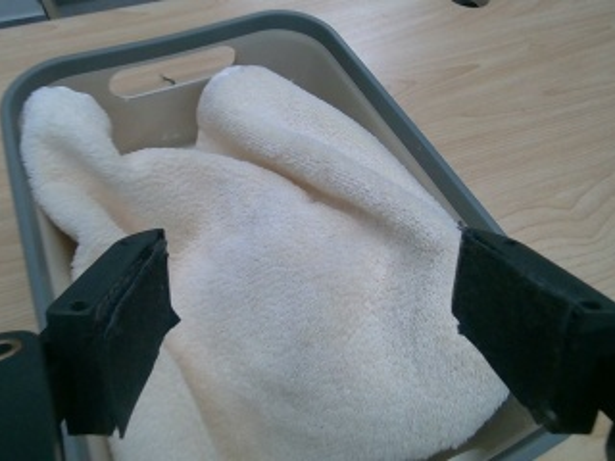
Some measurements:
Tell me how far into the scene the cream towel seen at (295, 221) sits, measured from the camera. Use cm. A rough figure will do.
about 20 centimetres
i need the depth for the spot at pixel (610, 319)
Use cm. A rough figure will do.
about 7 centimetres
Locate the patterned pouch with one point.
not visible
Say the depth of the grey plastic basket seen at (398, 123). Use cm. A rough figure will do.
about 23 centimetres
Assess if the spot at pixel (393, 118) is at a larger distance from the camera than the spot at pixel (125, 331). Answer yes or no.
yes
